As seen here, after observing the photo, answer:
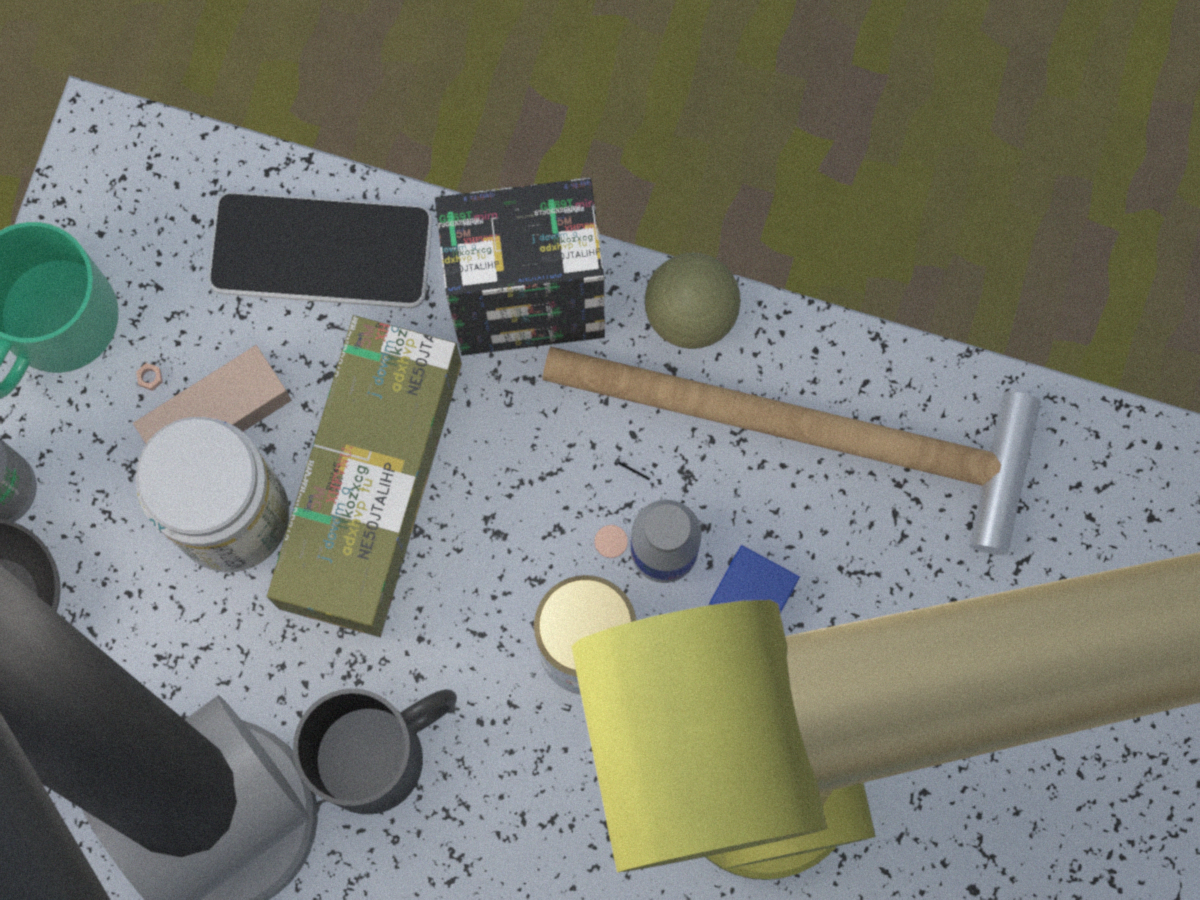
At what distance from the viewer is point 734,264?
2495mm

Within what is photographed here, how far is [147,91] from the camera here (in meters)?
2.534

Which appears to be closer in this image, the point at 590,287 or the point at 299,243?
the point at 590,287

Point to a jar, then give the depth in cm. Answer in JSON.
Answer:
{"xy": [212, 494], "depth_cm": 155.5}

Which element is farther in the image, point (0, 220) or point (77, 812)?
point (0, 220)

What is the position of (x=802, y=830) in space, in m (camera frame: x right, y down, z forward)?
(0.086, 0.162, 1.044)

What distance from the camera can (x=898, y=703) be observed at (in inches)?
42.82

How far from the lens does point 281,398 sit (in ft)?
5.579

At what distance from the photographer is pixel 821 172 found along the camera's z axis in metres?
2.514

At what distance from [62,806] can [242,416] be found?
0.955 feet

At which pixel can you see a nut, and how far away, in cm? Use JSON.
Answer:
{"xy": [146, 369], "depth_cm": 172.0}

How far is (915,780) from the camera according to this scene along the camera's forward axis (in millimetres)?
1668

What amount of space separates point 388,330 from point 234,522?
18.6 cm

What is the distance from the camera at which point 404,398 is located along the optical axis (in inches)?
65.18

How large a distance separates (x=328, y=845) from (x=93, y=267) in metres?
0.422

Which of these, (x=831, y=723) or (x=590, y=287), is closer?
(x=831, y=723)

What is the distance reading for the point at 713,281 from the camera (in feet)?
5.485

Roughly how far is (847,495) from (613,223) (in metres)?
0.854

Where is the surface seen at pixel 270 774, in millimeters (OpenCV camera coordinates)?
(-203, 200, 1512)
